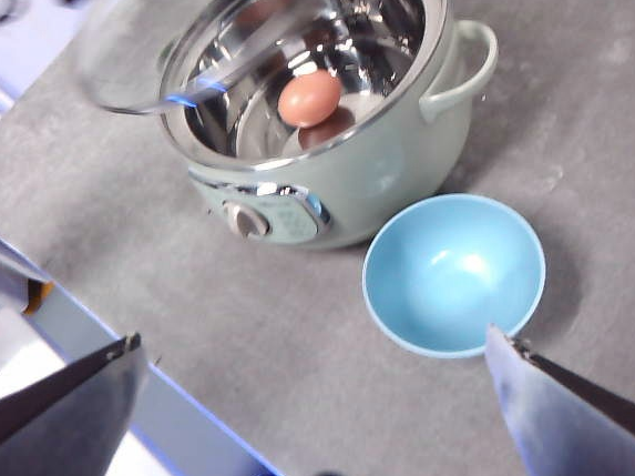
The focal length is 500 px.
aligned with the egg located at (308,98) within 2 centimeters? nope
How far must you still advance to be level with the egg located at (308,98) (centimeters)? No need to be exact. 32
